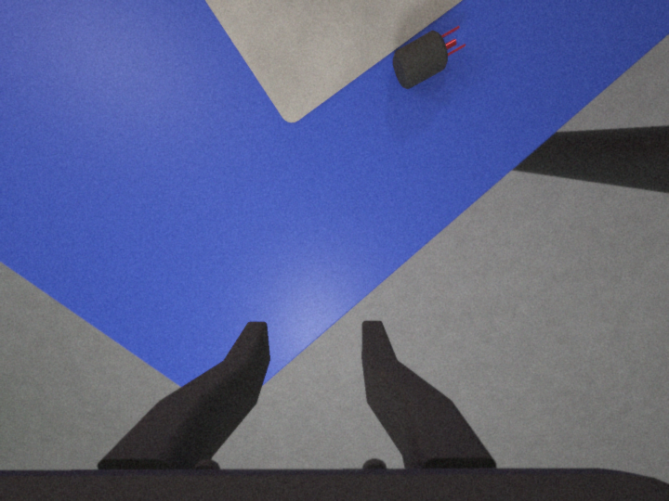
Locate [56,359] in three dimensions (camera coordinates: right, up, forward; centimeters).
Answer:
(-125.7, -49.3, 139.7)

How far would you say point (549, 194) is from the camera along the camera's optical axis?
3.768ft

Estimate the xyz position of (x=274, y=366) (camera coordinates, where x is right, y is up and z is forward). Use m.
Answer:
(-0.068, -0.131, 0.351)

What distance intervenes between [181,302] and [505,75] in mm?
369

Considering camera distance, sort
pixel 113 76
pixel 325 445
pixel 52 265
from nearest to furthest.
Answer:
pixel 113 76, pixel 52 265, pixel 325 445

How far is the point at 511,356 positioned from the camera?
1.384m

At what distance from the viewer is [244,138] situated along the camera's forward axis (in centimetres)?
27.2

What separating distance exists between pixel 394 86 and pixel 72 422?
2082 millimetres

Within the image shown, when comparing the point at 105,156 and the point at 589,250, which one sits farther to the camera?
the point at 589,250

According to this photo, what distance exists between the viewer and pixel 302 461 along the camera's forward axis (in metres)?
1.599

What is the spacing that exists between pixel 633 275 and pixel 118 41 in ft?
5.678

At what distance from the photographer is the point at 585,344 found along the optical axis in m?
1.362

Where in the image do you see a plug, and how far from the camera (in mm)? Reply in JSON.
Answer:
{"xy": [423, 57], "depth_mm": 223}

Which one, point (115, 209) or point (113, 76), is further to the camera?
point (115, 209)

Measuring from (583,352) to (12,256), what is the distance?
6.020ft

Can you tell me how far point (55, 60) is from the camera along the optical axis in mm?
253

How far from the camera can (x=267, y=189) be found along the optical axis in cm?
28.6

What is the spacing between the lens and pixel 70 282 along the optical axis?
31.8 cm
